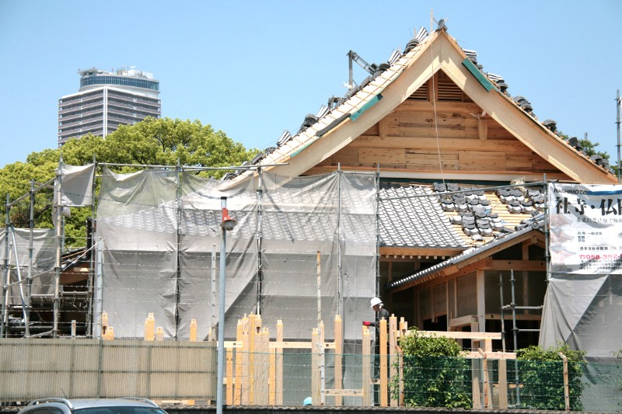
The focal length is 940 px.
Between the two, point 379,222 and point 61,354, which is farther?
point 379,222

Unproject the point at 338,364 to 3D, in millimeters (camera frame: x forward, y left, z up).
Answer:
(18250, -537, -3073)

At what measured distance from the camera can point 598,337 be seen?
2084cm

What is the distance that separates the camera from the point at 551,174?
26844 millimetres

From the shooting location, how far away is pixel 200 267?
21875 mm

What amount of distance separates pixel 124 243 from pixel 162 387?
4781mm

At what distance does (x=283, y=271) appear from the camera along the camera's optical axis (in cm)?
2236

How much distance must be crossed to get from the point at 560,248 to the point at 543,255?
2.40 m

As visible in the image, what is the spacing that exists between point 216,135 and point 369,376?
37128 mm

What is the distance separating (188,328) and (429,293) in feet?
25.4

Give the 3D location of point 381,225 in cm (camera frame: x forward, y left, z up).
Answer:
(2466, -185, -49)

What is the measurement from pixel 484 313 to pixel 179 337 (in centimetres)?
723

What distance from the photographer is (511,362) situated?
18516 mm

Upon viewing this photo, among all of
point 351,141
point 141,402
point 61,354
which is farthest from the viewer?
point 351,141

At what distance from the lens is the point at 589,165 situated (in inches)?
1019

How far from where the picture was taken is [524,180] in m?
26.7

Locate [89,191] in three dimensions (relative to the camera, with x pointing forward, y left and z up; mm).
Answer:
(21547, 5084, 357)

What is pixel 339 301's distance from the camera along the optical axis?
21984 mm

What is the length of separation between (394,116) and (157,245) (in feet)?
27.8

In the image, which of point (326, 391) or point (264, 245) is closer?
point (326, 391)

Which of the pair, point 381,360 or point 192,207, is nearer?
point 381,360

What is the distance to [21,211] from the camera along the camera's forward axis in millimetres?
47500

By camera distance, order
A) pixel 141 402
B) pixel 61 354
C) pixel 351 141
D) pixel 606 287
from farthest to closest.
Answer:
1. pixel 351 141
2. pixel 606 287
3. pixel 61 354
4. pixel 141 402
